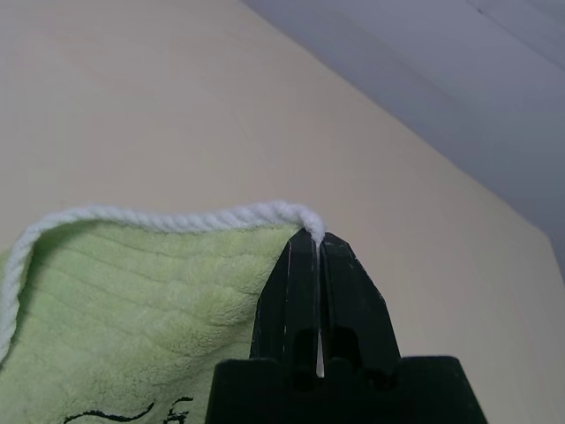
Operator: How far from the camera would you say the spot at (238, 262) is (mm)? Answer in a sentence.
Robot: The spot at (238, 262) has a depth from the camera of 143 millimeters.
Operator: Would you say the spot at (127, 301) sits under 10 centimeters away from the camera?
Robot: no
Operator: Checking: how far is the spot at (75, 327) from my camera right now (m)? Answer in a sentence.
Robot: The z-distance from the camera to the spot at (75, 327) is 0.167 meters.
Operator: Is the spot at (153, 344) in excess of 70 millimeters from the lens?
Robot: yes
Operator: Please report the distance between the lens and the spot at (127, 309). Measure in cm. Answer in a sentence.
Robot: The spot at (127, 309) appears at a camera distance of 16.3 centimeters.
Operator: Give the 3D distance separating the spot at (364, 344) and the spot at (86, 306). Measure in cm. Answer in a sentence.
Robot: Between the spot at (364, 344) and the spot at (86, 306), the distance is 14.7 centimeters.
